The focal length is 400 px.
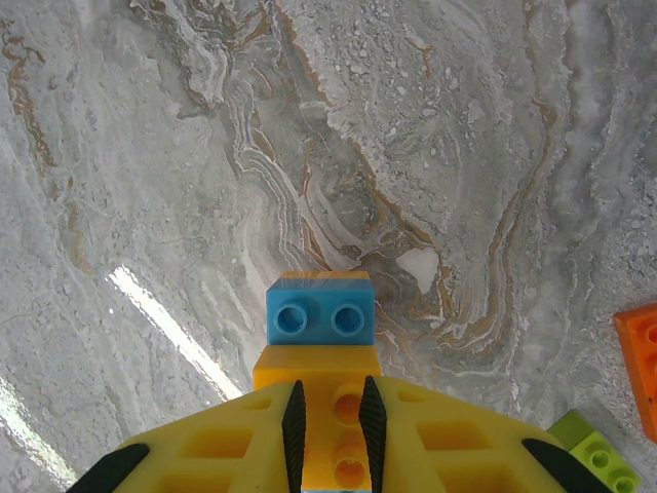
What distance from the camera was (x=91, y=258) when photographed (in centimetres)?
19.7

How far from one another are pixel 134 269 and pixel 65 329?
0.05m

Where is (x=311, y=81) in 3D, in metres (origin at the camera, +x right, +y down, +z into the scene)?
(-0.009, -0.077, 0.186)

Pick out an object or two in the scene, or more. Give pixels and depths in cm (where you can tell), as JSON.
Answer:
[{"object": "blue brick", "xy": [318, 314], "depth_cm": 11.6}, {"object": "orange brick", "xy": [642, 349]}, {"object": "lime green brick", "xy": [597, 459], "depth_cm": 17.7}, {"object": "part-built carrot", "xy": [318, 354], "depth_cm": 11.1}]

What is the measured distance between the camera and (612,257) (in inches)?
7.39

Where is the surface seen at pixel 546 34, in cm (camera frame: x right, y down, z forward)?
(9.9, -9.7, 18.1)

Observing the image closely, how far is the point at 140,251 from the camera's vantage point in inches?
7.70

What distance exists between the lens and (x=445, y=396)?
80 millimetres

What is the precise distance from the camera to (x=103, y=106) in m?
0.19

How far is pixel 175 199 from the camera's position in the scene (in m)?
0.19

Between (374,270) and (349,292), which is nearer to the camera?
(349,292)

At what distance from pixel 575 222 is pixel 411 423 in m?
0.16

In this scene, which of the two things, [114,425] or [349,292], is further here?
[114,425]

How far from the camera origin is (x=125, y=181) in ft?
0.63

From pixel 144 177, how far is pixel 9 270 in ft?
0.28

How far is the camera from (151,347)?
199mm

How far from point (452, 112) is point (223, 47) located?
0.364ft

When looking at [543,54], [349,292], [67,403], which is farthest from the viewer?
[67,403]
